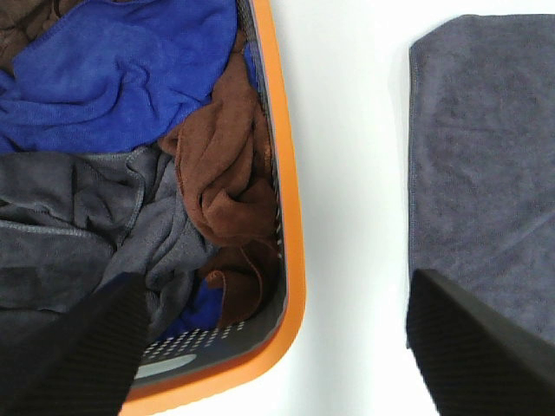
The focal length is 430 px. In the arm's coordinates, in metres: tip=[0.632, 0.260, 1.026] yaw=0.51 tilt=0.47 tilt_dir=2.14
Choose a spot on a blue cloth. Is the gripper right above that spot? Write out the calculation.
Blue cloth: at (120, 71)
Going straight down, the gripper lands at: (277, 264)
Offset right in the image ≈ -0.140 m
Offset up in the image ≈ 0.159 m
Image right, in the arm's axes = (cos(yaw), sin(yaw)) = (cos(0.51), sin(0.51)) = (0.873, 0.488)
Image up, in the arm's axes = (-sin(yaw), cos(yaw)) = (-0.488, 0.873)
Move = offset right × image right + offset up × image up = -0.140 × (0.873, 0.488) + 0.159 × (-0.488, 0.873) = (-0.200, 0.070) m
Target = tip + move = (0.632, 0.260) + (-0.200, 0.070) = (0.432, 0.330) m
Distance to move = √((-0.200)² + 0.070²) = 0.212 m
Lined up (within 0.02 m)? 0.212 ≥ 0.02, so no
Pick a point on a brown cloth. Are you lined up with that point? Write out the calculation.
Brown cloth: at (220, 146)
Going straight down, the gripper lands at: (277, 264)
Offset right in the image ≈ -0.047 m
Offset up in the image ≈ 0.088 m
Image right, in the arm's axes = (cos(yaw), sin(yaw)) = (cos(0.51), sin(0.51)) = (0.873, 0.488)
Image up, in the arm's axes = (-sin(yaw), cos(yaw)) = (-0.488, 0.873)
Move = offset right × image right + offset up × image up = -0.047 × (0.873, 0.488) + 0.088 × (-0.488, 0.873) = (-0.084, 0.054) m
Target = tip + move = (0.632, 0.260) + (-0.084, 0.054) = (0.548, 0.314) m
Distance to move = √((-0.084)² + 0.054²) = 0.100 m
Lined up (within 0.02 m)? 0.100 ≥ 0.02, so no
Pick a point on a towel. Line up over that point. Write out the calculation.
Towel: at (482, 184)
Going straight down, the gripper lands at: (277, 264)
Offset right in the image ≈ 0.198 m
Offset up in the image ≈ 0.070 m
Image right, in the arm's axes = (cos(yaw), sin(yaw)) = (cos(0.51), sin(0.51)) = (0.873, 0.488)
Image up, in the arm's axes = (-sin(yaw), cos(yaw)) = (-0.488, 0.873)
Move = offset right × image right + offset up × image up = 0.198 × (0.873, 0.488) + 0.070 × (-0.488, 0.873) = (0.139, 0.158) m
Target = tip + move = (0.632, 0.260) + (0.139, 0.158) = (0.771, 0.418) m
Distance to move = √(0.139² + 0.158²) = 0.210 m
Already lined up (within 0.02 m)? 0.210 ≥ 0.02, so no
